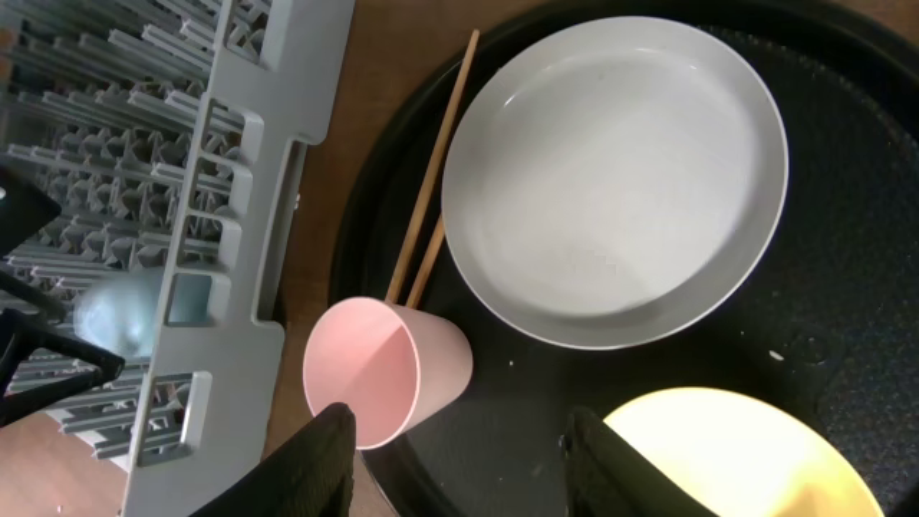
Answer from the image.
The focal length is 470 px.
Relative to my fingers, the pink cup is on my left.
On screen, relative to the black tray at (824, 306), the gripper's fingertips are lower.
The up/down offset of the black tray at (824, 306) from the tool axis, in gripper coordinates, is 4 cm down.
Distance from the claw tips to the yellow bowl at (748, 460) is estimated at 20 cm.
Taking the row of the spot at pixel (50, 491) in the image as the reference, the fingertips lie above it.
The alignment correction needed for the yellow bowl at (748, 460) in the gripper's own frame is 14 cm right and 11 cm down.
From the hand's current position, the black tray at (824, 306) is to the right.
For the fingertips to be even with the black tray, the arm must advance 12 cm.
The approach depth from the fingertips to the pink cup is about 16 cm.
